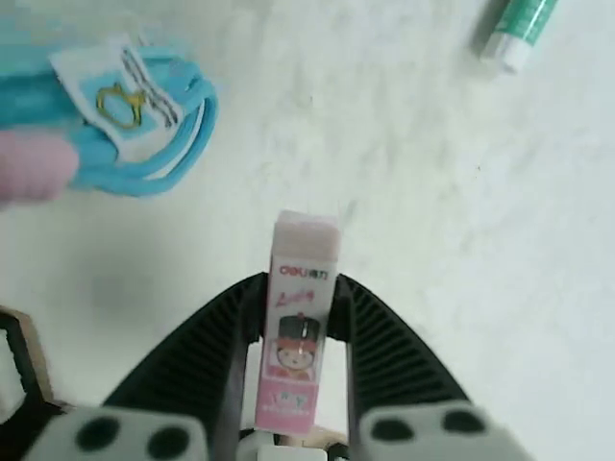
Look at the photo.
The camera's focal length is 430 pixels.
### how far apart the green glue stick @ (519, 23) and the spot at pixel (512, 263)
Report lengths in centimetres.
12.3 centimetres

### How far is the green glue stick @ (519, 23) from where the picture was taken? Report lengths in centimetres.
19.9 centimetres

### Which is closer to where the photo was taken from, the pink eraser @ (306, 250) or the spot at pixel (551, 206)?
the pink eraser @ (306, 250)

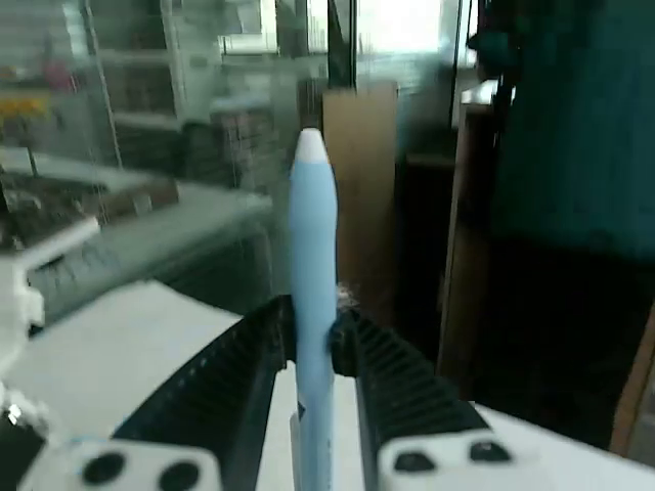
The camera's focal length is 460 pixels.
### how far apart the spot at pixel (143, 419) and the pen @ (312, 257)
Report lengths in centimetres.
5.4 centimetres

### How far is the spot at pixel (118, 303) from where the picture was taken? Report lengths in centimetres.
71.1 centimetres

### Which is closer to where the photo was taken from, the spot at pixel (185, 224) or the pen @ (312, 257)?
the pen @ (312, 257)

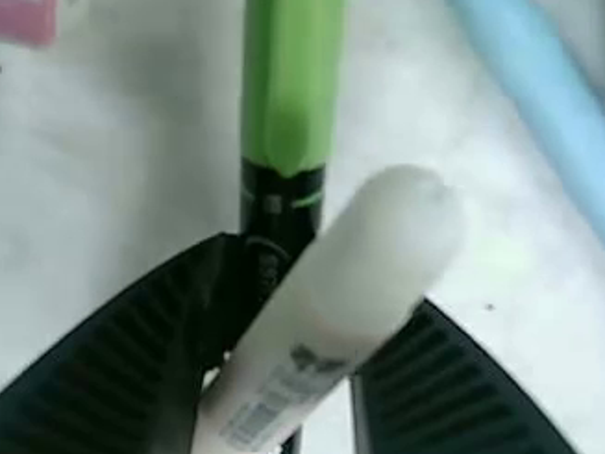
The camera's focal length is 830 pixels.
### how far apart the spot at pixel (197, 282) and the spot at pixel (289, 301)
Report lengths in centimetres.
2.1 centimetres

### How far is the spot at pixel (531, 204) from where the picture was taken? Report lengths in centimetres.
14.0 centimetres

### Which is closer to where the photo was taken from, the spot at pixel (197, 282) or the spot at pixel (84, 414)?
the spot at pixel (84, 414)

